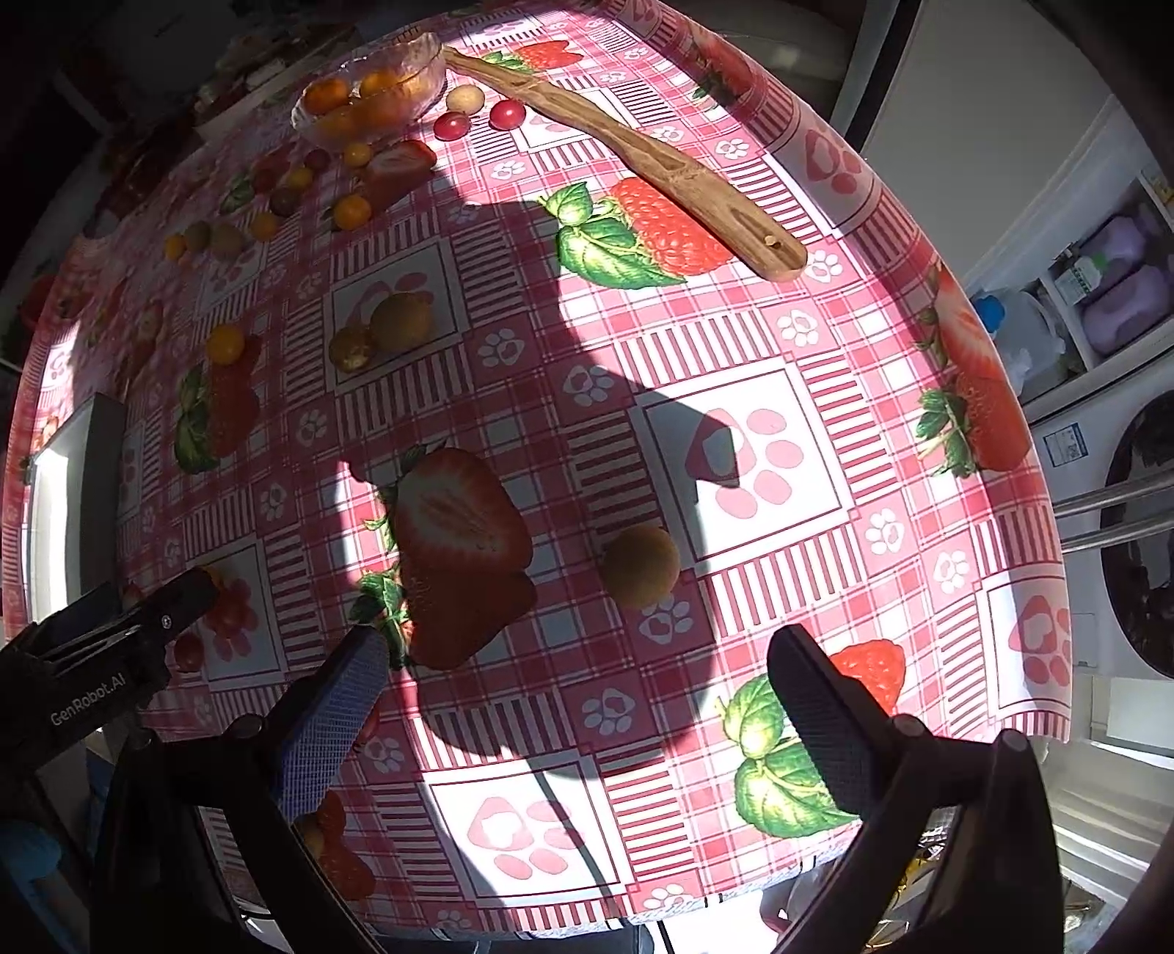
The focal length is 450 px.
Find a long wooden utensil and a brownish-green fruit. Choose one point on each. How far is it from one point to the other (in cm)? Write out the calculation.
Long wooden utensil: pixel (638, 158), depth ≈ 18.4 cm
Brownish-green fruit: pixel (640, 565), depth ≈ 14.1 cm
Difference across the image ≈ 19.9 cm
Depth difference = 18.4 - 14.1 = 4.3 cm
Straight-line distance = sqrt(difference across the image^2 + depth difference^2) = sqrt(19.9^2 + 4.3^2) = 20.4 cm
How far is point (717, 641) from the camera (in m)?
0.152
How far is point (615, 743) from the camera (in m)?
0.149
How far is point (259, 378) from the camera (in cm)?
19.4
